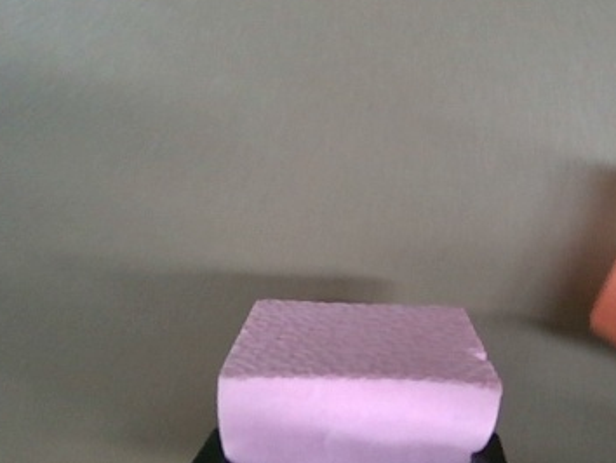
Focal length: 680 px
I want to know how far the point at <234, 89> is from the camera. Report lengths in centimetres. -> ~23.1 cm.
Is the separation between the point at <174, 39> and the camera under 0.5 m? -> Yes.
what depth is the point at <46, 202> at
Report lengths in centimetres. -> ~23.9 cm.
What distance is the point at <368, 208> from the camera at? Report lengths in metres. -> ~0.235 m.
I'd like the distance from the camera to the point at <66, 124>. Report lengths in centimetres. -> ~23.5 cm.
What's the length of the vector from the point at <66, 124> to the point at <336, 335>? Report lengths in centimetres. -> ~12.6 cm.
